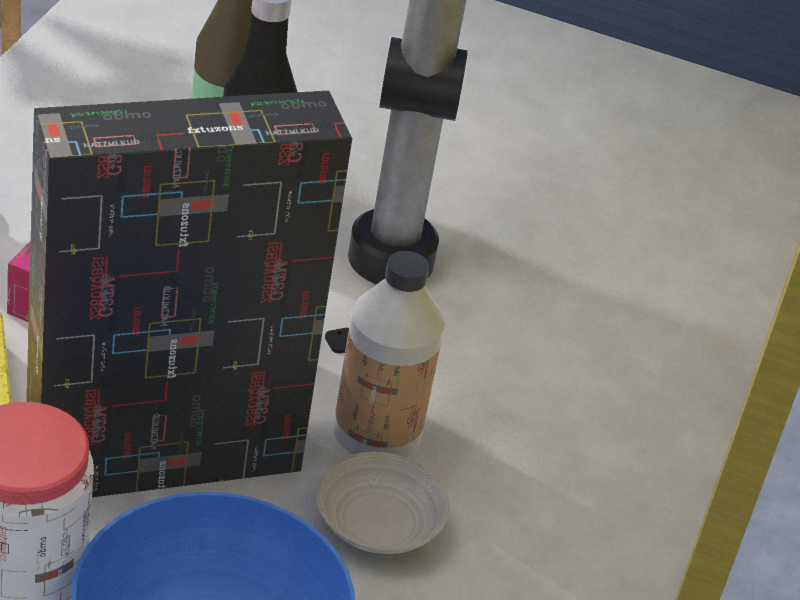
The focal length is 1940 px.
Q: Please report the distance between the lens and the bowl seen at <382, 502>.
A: 1.41 m
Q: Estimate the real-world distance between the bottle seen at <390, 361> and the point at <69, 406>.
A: 0.23 m
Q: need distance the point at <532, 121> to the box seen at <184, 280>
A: 0.63 m
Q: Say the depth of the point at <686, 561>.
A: 1.42 m
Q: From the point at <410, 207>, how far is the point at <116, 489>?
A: 0.35 m
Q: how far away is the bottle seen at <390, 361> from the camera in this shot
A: 1.38 m
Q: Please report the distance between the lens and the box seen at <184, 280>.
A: 1.27 m
